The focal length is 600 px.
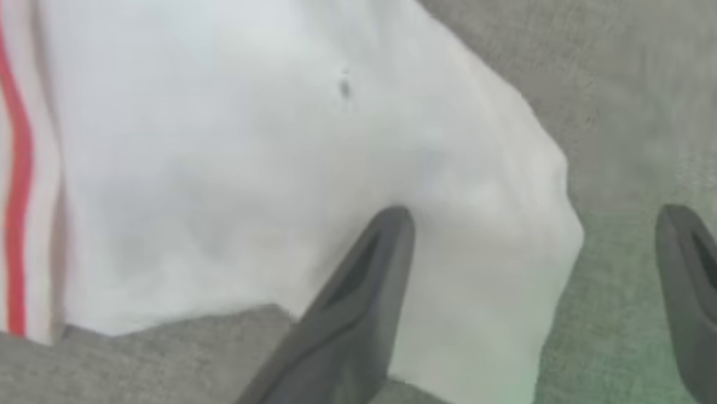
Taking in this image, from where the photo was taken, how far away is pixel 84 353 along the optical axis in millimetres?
148

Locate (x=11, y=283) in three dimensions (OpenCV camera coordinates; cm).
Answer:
(-6.2, 1.4, 13.0)

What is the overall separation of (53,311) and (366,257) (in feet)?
0.224

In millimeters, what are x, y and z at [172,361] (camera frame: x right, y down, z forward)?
(-37, 32, 144)

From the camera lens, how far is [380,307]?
0.287 ft

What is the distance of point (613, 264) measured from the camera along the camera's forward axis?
125mm

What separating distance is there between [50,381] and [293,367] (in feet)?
0.298

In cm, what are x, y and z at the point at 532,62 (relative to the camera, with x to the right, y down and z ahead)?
(3.9, -3.2, 13.2)

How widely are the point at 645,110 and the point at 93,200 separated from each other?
111 millimetres

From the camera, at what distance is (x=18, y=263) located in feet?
0.414

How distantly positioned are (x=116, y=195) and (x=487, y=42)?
0.259 feet

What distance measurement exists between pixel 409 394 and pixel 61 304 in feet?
0.225

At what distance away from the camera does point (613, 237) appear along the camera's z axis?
0.412 ft

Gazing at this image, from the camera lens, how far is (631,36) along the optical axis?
13.0 centimetres

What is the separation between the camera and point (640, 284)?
0.406 feet

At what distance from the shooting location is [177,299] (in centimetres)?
12.5

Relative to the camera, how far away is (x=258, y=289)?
0.121m

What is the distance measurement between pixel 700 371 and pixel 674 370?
1.99 inches
